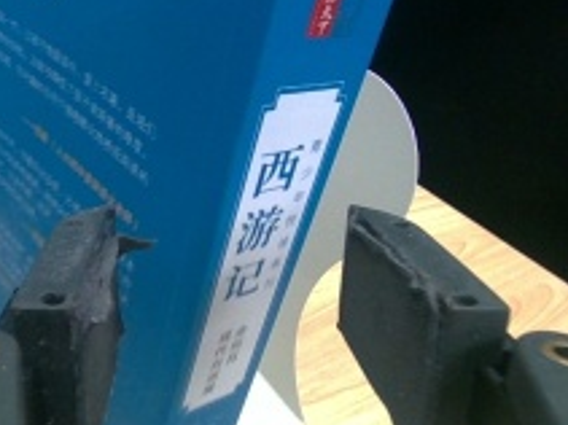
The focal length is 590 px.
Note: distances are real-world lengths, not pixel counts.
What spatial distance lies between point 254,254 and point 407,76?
1302 mm

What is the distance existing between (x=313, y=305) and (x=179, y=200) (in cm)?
27.6

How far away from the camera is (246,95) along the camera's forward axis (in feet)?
0.317

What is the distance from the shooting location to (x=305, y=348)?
0.348 m

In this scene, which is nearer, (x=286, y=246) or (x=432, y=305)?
(x=432, y=305)

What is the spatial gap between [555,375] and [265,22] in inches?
2.38

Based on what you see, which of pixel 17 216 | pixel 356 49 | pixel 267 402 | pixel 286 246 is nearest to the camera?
pixel 356 49

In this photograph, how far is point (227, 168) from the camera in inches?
4.09

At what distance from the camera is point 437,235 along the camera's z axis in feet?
1.648

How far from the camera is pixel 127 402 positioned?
15.2cm

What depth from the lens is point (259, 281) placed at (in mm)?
130

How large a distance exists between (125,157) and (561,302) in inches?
16.68

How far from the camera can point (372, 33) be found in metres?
0.108

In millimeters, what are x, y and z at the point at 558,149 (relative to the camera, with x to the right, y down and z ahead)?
(457, -107, 1100)

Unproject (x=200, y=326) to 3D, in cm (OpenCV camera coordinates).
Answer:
(-1.8, 2.5, 12.6)

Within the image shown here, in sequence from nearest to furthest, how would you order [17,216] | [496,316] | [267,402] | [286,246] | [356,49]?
1. [496,316]
2. [356,49]
3. [286,246]
4. [17,216]
5. [267,402]

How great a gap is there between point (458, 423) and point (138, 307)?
0.079m

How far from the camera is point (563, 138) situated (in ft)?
3.574

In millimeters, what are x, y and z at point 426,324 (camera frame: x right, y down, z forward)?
(17, 14, 78)

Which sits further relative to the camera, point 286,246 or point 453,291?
point 286,246

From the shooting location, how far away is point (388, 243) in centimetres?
9.1

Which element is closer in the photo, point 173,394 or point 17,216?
point 173,394

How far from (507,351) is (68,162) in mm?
108
